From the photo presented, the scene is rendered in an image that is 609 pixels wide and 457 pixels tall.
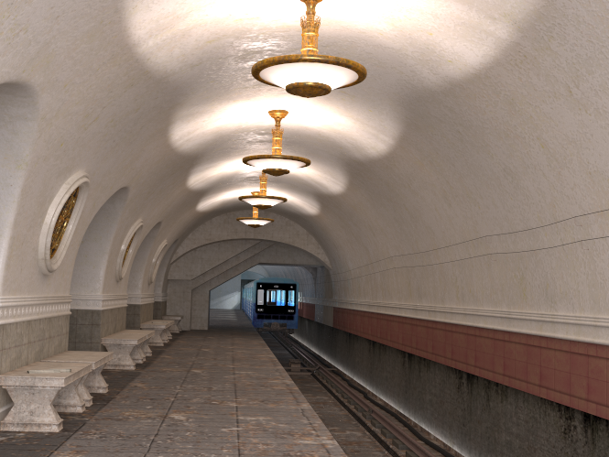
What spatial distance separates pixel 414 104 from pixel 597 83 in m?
3.44

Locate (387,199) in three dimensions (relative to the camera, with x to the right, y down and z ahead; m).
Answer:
(1.48, -0.52, 14.56)

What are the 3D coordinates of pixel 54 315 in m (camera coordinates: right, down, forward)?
(-2.98, 1.04, 9.58)

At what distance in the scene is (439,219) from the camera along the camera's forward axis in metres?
12.4

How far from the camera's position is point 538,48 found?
668cm

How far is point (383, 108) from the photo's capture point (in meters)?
10.4

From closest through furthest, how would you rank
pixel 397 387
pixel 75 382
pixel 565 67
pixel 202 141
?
1. pixel 565 67
2. pixel 75 382
3. pixel 202 141
4. pixel 397 387

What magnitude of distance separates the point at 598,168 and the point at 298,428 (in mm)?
3766

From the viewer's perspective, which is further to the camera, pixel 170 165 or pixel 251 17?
pixel 170 165

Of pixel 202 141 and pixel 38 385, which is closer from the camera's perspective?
pixel 38 385

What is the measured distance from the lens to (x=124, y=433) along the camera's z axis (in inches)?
293

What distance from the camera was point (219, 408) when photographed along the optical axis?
9.27 meters

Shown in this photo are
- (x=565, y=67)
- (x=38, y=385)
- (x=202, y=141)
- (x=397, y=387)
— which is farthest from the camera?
(x=397, y=387)

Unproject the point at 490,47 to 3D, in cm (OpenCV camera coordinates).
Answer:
(163, -159, 721)

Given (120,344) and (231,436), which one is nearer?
(231,436)

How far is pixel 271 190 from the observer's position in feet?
69.2

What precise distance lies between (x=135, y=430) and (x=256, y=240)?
19.5 metres

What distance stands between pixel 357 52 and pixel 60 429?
4.88m

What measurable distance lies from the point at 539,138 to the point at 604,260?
4.26ft

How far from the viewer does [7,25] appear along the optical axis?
5.10m

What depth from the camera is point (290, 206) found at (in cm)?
2322

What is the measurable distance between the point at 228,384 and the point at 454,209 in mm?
4106

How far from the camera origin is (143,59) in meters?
7.65
